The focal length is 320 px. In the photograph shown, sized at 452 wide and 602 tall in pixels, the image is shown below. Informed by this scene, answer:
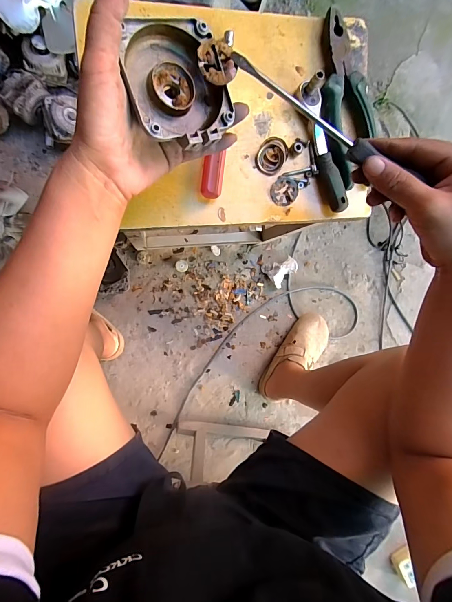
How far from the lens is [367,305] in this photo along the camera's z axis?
34.64 inches

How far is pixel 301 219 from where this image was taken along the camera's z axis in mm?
392

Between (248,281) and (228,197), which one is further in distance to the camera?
(248,281)

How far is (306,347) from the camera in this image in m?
0.782

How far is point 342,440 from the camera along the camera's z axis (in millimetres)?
413

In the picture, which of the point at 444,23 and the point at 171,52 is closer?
the point at 171,52

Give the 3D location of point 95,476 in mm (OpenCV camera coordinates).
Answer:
(-142, 191, 349)

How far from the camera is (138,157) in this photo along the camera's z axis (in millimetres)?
260

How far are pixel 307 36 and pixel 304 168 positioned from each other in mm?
153

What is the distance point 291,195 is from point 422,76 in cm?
89.7

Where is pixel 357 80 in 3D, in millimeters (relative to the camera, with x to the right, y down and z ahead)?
(153, -256, 372)

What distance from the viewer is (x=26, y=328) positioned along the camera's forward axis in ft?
0.772

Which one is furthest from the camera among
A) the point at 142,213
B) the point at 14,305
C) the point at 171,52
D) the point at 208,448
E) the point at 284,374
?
the point at 208,448

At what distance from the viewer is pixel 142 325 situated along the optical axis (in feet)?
2.539

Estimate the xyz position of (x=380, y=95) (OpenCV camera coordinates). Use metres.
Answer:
(0.422, -0.562, 0.874)

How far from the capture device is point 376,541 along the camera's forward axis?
39.5 centimetres

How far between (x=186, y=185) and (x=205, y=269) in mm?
435

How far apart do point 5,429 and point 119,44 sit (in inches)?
10.75

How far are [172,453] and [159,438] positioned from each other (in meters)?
0.047

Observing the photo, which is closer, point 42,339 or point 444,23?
point 42,339

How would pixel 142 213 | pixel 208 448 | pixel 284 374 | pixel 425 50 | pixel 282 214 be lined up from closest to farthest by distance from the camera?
pixel 142 213 < pixel 282 214 < pixel 284 374 < pixel 208 448 < pixel 425 50

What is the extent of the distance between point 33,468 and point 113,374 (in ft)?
1.828

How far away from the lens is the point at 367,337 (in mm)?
879
